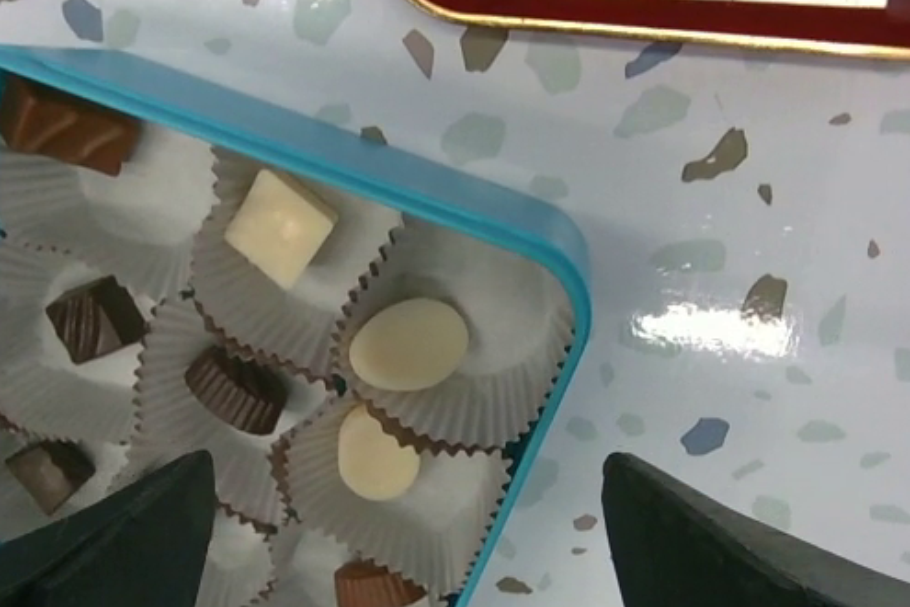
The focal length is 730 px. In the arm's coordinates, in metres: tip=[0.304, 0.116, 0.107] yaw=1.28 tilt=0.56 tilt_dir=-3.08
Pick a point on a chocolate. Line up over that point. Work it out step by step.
Chocolate: pixel (41, 120)
Spot straight below the gripper: (470, 346)
Offset right in the image ≈ -0.121 m
Offset up in the image ≈ 0.069 m
Image right, in the arm's axes = (cos(yaw), sin(yaw)) = (cos(1.28), sin(1.28)) = (0.287, 0.958)
Image up, in the arm's axes = (-sin(yaw), cos(yaw)) = (-0.958, 0.287)
Move = offset right * image right + offset up * image up = -0.121 * (0.287, 0.958) + 0.069 * (-0.958, 0.287) = (-0.101, -0.096) m
Target = tip + move = (0.304, 0.116) + (-0.101, -0.096) = (0.203, 0.020) m
Distance to move = sqrt((-0.101)^2 + (-0.096)^2) = 0.139 m
Lined up to begin with (within 0.02 m)? 0.139 >= 0.02, so no
